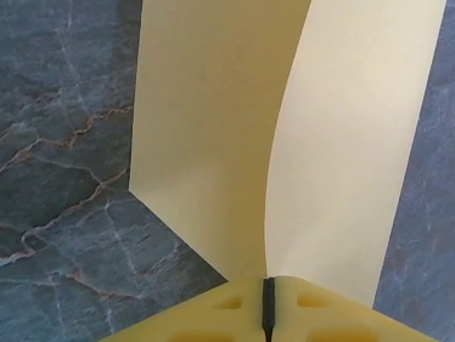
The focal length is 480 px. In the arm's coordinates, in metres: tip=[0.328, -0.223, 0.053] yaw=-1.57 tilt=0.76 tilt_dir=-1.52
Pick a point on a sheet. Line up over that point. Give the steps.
Sheet: pixel (243, 50)
Where the gripper would land: (163, 220)
Gap right in the image ≈ 0.023 m
Gap up in the image ≈ 0.040 m
Image right, in the arm's axes = (cos(yaw), sin(yaw)) = (cos(-1.57), sin(-1.57)) = (0.001, -1.000)
Image up, in the arm's axes = (-sin(yaw), cos(yaw)) = (1.000, 0.001)
Move = gap right × image right + gap up × image up = 0.023 × (0.001, -1.000) + 0.040 × (1.000, 0.001) = (0.040, -0.023) m
Goal = tip + move = (0.328, -0.223) + (0.040, -0.023) = (0.368, -0.246) m
Length of the move = √(0.040² + (-0.023)²) = 0.046 m
Lined up before moving (within 0.02 m)? 0.046 ≥ 0.02, so no
